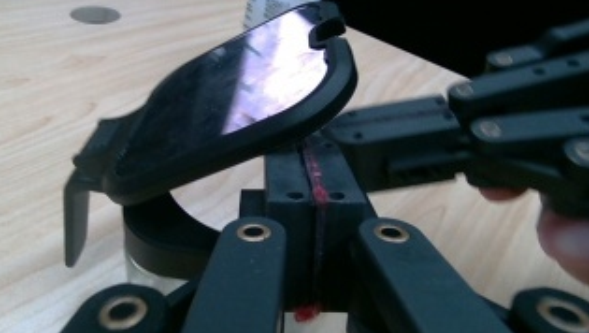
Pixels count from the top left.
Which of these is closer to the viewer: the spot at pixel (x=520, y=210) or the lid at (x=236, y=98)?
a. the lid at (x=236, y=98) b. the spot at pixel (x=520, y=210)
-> a
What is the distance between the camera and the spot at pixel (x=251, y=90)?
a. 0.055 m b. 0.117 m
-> b
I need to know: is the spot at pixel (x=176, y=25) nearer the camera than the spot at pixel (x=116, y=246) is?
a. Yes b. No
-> b
